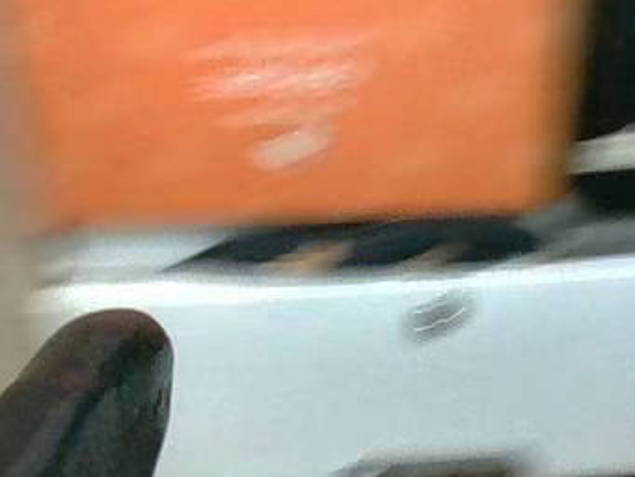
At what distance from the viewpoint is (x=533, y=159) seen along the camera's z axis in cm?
40.5

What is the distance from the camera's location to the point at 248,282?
1.409 ft

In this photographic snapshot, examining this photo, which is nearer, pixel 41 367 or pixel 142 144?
pixel 41 367

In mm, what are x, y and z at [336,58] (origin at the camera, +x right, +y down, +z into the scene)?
(10, -90, 392)

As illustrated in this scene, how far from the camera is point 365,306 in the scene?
1.378 feet

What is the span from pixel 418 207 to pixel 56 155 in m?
0.196

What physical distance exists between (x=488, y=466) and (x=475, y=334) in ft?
0.323

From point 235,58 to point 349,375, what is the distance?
0.185 metres

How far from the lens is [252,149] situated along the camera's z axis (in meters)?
0.413

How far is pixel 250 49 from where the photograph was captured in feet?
1.290

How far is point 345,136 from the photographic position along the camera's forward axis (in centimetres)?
40.7

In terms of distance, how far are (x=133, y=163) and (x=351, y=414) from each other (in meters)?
0.190

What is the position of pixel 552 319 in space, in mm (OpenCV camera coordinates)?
(133, 46, 417)

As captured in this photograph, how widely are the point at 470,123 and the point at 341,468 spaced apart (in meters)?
0.224

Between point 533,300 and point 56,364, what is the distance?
1.198 feet

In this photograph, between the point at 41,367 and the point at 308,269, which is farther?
the point at 308,269

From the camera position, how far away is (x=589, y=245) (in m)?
0.419

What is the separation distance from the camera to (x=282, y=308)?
425 millimetres

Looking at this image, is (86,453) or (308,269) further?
(308,269)

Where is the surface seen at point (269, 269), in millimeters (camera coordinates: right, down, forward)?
(-26, 18, 430)

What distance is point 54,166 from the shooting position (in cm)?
42.2
